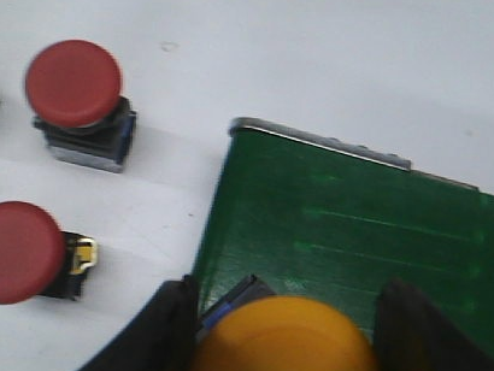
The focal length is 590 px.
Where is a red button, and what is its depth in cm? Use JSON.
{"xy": [10, 249], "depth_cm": 21.8}
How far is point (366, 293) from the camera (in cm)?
24.0
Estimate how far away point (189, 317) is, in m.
0.116
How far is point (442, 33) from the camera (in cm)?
36.3
